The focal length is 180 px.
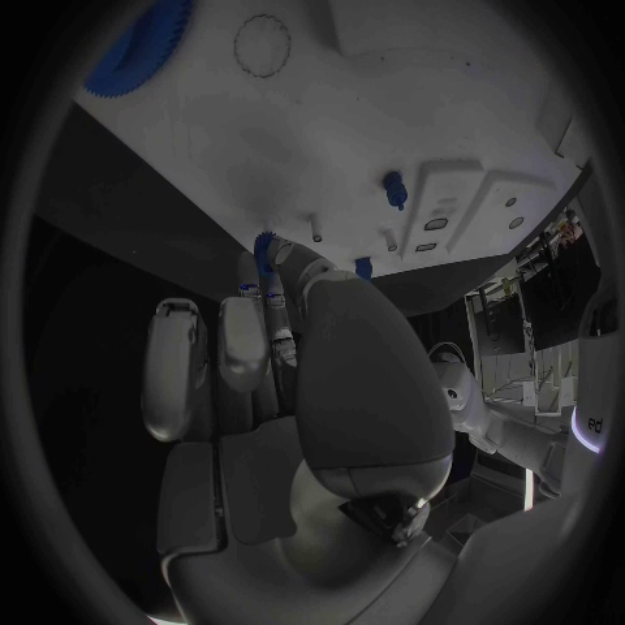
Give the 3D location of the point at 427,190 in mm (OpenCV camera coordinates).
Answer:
(87, -71, 98)

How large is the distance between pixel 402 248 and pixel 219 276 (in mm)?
231

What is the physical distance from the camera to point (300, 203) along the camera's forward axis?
122 millimetres

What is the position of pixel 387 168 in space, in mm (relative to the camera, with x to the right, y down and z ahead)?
(53, -77, 95)

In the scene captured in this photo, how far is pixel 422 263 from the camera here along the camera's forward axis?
216 millimetres

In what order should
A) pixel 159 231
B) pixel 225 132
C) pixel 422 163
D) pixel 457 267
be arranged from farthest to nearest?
pixel 457 267 → pixel 159 231 → pixel 422 163 → pixel 225 132

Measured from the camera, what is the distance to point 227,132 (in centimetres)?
6.7

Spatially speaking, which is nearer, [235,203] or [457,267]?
[235,203]

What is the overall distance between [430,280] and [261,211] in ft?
1.032

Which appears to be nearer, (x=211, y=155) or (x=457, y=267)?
(x=211, y=155)

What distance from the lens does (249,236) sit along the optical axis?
148 mm

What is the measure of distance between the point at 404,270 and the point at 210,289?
0.980 feet

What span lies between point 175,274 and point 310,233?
0.182m

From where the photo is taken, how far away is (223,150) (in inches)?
2.96

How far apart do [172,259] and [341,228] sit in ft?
0.616

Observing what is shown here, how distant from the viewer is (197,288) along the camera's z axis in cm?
23.5

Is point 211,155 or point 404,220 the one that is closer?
point 211,155

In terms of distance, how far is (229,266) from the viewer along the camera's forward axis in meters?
0.194

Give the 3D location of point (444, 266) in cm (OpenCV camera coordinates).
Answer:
(22.1, -6.0, 22.9)

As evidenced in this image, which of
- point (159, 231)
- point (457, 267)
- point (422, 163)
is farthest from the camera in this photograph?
point (457, 267)

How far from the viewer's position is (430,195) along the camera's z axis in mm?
102

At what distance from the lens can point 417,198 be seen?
110 millimetres

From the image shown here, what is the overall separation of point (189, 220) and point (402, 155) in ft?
0.538
